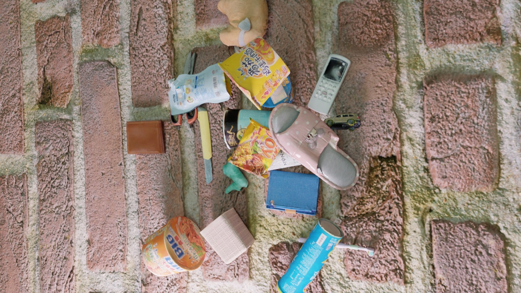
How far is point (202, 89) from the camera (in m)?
1.011
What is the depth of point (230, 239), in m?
0.947
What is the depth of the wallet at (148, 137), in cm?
110.8
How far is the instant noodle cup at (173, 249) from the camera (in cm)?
101.9
